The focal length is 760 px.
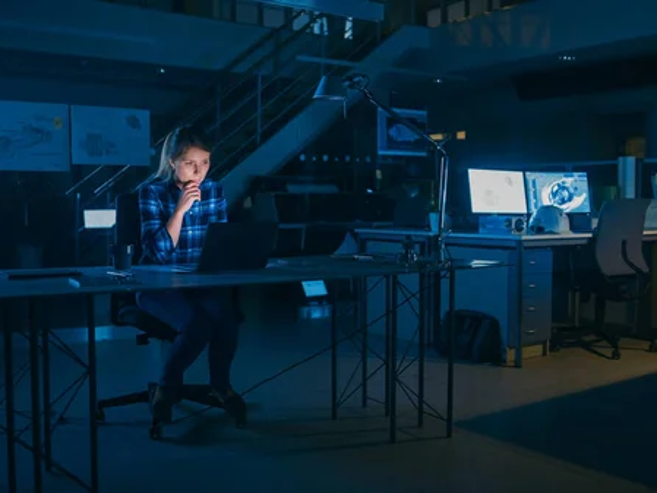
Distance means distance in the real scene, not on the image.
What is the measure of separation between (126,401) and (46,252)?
2.03 meters

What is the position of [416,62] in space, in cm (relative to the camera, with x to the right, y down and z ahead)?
(108, -227, 936)

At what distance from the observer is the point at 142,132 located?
7.22 meters

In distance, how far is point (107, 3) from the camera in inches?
309

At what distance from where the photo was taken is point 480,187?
4.99 metres

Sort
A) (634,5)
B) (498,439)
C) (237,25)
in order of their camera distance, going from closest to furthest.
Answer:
(498,439) → (634,5) → (237,25)

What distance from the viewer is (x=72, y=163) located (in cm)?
683

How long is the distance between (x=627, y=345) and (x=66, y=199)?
397 centimetres

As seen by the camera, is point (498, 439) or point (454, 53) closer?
point (498, 439)

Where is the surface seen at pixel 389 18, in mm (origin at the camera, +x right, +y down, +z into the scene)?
(807, -3001, 9974)

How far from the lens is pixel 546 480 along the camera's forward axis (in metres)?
2.61

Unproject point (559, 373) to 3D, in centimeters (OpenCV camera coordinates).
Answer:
(132, 73, 435)

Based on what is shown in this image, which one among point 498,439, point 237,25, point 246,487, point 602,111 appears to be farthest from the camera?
point 602,111

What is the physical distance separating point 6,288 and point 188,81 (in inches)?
289

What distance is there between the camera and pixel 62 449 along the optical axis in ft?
9.56

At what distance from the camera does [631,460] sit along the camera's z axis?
2844 millimetres

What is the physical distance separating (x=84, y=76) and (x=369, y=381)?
6.30 meters

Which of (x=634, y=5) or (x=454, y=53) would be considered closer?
(x=634, y=5)

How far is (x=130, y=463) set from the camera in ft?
9.07

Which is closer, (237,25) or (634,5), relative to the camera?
(634,5)

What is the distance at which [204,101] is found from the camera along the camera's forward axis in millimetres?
9662

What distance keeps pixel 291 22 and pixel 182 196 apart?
6.15m

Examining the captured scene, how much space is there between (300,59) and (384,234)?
3135 mm
